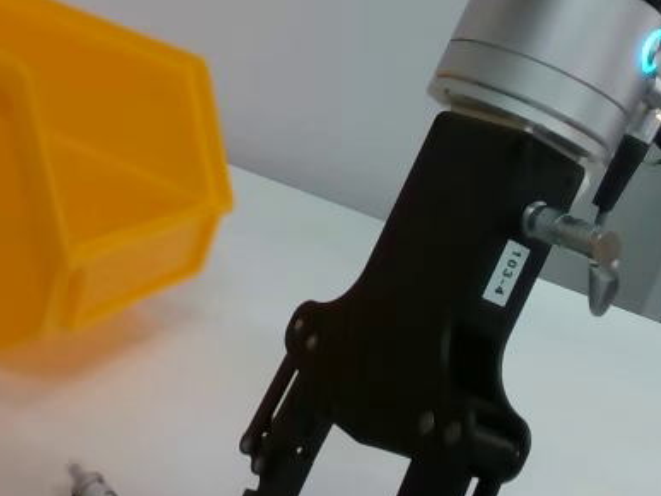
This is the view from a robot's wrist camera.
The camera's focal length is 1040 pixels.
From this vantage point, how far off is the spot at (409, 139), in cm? 80.6 centimetres
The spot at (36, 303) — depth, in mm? 374 millimetres
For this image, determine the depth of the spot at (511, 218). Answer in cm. 28.6 centimetres
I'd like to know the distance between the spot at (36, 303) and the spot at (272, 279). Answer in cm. 22.3 centimetres
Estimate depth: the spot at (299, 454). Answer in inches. 12.5 inches
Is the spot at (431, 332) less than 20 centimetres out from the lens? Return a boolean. false
